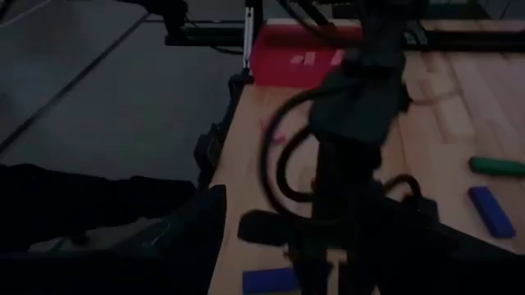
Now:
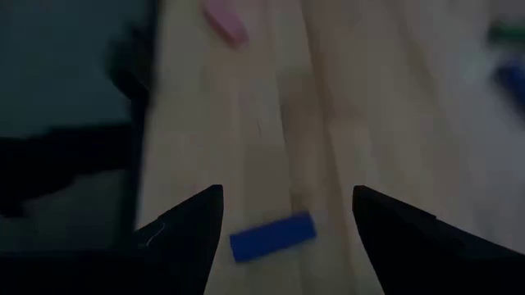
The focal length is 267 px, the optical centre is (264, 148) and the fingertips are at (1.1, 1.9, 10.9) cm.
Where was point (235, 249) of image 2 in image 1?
[244, 281]
